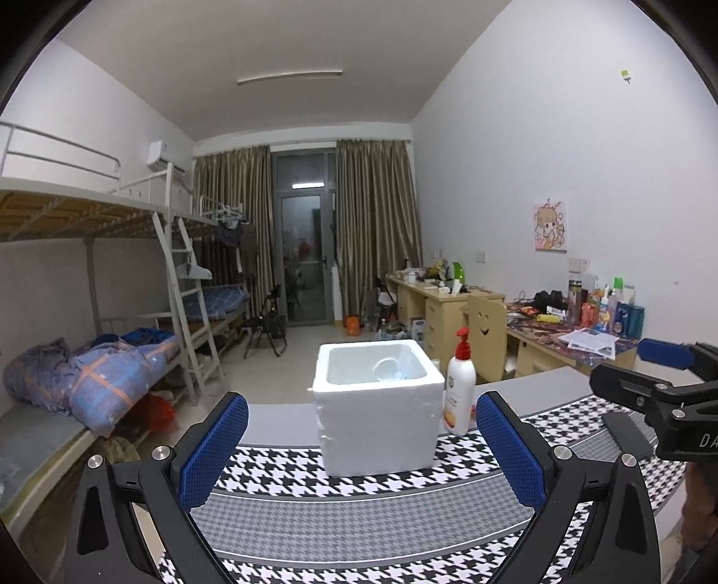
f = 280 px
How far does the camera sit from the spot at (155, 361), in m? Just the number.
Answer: 1.30
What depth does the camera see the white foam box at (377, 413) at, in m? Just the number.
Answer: 0.35
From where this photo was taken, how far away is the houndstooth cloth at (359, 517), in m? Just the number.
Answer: 0.29
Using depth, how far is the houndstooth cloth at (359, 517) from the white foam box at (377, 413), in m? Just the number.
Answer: 0.15
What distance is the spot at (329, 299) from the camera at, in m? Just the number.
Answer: 4.07
